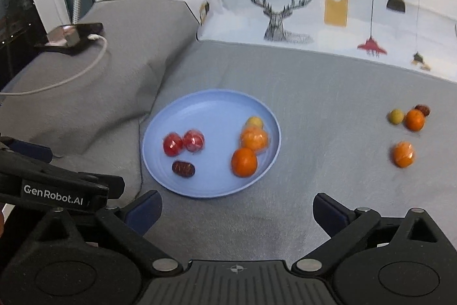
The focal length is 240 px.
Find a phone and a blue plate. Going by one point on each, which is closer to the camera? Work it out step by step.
Phone: pixel (70, 35), depth: about 31.8 cm
Blue plate: pixel (207, 107), depth: about 40.7 cm
Depths: 31.8 < 40.7
Closer: phone
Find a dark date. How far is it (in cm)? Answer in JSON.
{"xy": [423, 109], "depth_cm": 36.0}
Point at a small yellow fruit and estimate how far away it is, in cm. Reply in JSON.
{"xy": [255, 122], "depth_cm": 36.0}
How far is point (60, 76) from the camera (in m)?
0.278
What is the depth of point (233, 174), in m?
0.324
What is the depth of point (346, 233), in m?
0.073
